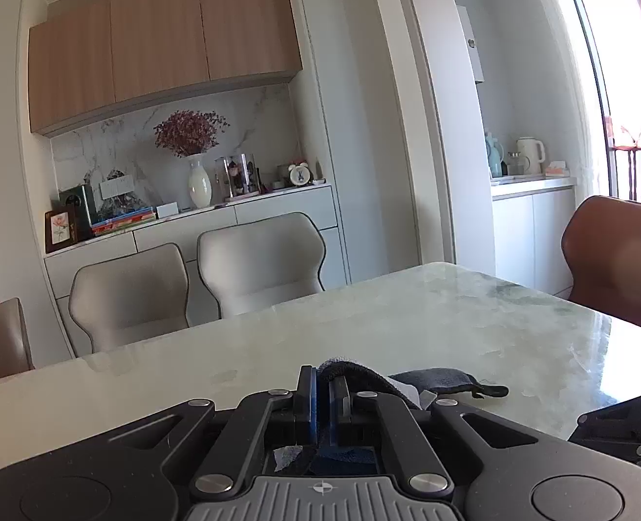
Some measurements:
> What is the direct line distance between the surface at <369, 115> and the surface at <132, 430>?
It's about 5.4 feet.
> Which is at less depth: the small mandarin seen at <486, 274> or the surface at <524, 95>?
I'd need a view that shows the small mandarin, and this one doesn't.
> Give a pixel on the towel, and its distance along the optical axis in feet.
<437, 379>, 1.2 feet
